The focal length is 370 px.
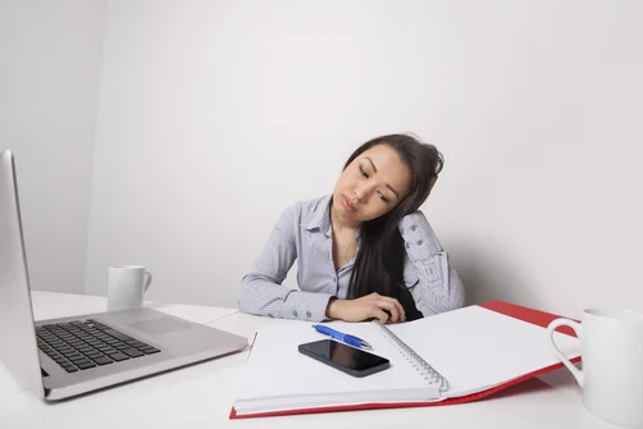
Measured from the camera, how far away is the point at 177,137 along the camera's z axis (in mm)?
1798

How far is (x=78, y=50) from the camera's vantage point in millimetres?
1821

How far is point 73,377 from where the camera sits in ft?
1.32

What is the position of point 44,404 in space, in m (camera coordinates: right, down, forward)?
(-0.27, 0.18, 0.38)

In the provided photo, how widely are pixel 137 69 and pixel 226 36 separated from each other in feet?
1.66

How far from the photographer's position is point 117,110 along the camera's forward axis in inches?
75.4

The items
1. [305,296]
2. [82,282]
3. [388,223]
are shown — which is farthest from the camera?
[82,282]

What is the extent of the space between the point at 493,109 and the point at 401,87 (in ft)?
1.08

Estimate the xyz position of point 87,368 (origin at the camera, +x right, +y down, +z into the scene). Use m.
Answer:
(-0.26, 0.17, 0.43)

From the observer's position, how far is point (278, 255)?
1047 millimetres

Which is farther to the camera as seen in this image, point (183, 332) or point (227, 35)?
point (227, 35)

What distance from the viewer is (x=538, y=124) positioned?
3.28 feet

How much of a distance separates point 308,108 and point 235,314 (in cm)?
93

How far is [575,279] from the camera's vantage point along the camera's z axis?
3.01 ft

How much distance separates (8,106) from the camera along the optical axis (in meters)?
1.52

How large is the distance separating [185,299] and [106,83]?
114 cm

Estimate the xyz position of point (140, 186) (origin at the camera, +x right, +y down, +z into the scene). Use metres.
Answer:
(-0.87, -0.14, 1.86)

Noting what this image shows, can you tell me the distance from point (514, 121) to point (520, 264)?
415 millimetres

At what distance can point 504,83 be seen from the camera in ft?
3.49

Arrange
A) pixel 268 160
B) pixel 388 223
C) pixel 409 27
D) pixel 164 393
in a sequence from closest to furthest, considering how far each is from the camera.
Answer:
pixel 164 393 → pixel 388 223 → pixel 409 27 → pixel 268 160

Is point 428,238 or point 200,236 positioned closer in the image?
point 428,238

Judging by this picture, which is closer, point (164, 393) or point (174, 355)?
point (164, 393)

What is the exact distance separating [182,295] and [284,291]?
1051 millimetres
